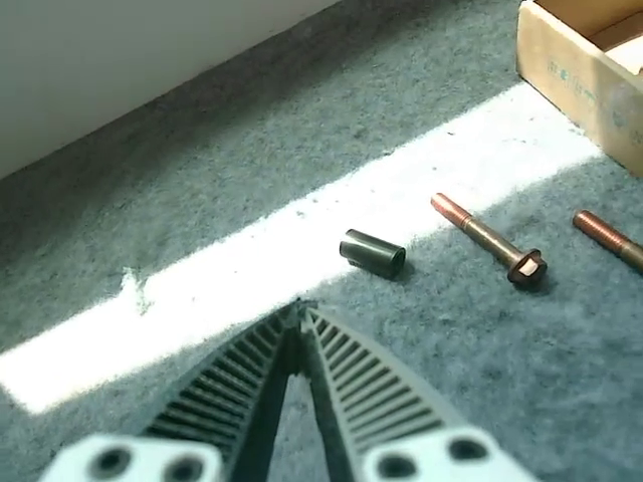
* **est. distance the surface at column 211, row 174 to the loose sleeve seen at column 372, row 252:** 0.16 m
* **measured distance the surface at column 636, row 273 to the surface at column 405, row 241:** 0.11 m
* **depth at the loose sleeve seen at column 372, row 252:** 0.25 m
* **the surface at column 349, row 88 to the surface at column 175, row 417 straight line:** 0.32 m
* **lens-to-surface at column 175, row 417 distance:** 0.09 m
